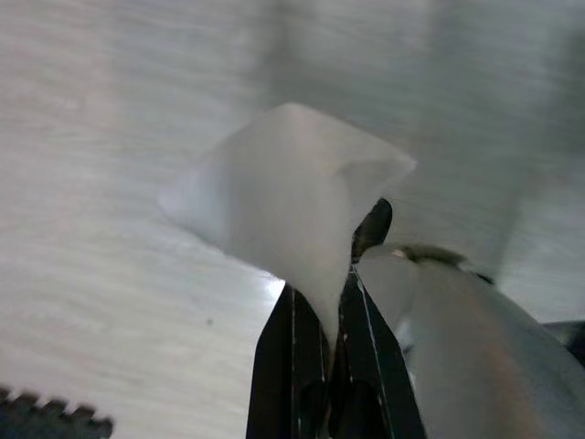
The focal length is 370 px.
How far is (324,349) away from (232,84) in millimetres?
562

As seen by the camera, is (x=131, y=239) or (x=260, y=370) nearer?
(x=260, y=370)

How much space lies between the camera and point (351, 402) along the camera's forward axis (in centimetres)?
7.0

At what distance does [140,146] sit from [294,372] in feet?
1.978

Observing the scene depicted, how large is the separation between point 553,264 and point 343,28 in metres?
0.491

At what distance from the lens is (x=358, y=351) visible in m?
0.068

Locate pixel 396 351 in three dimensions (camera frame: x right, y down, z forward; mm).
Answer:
(19, 25, 69)

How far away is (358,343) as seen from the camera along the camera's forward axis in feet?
0.228

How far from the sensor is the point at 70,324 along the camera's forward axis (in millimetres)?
660

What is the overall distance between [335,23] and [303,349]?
1.899ft

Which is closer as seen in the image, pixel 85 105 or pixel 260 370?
pixel 260 370

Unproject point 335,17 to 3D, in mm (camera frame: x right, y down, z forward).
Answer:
(62, -300, 553)

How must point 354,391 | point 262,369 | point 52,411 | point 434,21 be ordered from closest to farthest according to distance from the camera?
point 354,391 < point 262,369 < point 434,21 < point 52,411

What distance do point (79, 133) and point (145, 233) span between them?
0.198 m

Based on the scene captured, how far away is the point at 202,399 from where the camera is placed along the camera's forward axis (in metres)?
0.664

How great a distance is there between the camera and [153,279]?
2.075 feet

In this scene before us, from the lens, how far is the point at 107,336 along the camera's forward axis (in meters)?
0.658

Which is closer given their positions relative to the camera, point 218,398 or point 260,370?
point 260,370

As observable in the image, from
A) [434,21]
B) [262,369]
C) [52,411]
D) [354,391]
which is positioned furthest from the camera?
[52,411]

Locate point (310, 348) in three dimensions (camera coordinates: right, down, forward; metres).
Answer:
(0.003, 0.026, 0.073)

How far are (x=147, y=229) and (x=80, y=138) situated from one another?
0.186 m

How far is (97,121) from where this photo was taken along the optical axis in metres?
0.609

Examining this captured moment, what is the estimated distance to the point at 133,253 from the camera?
24.72 inches
